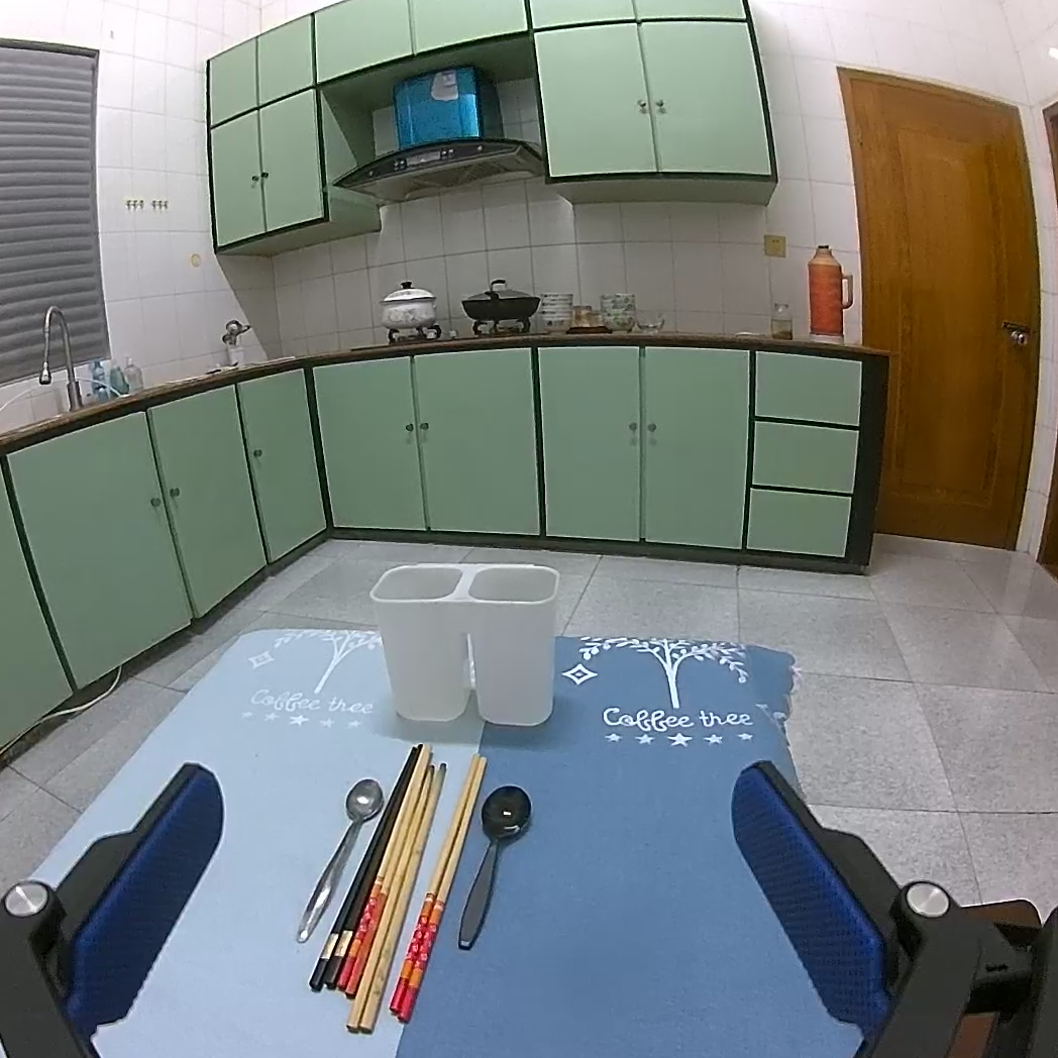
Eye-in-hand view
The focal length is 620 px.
<question>Is the white two-compartment utensil holder at [467, 641] narrow enough for gripper fingers that max out at 7 cm?</question>
<answer>No.</answer>
<question>On screen, relative to the metal spoon at [338, 855], is the white two-compartment utensil holder at [467, 641] up or down?</question>
<answer>Up.</answer>
<question>With respect to the picture, does the white two-compartment utensil holder at [467, 641] head down or up to reach the black spoon at [493, 863]?</question>
<answer>Down.</answer>
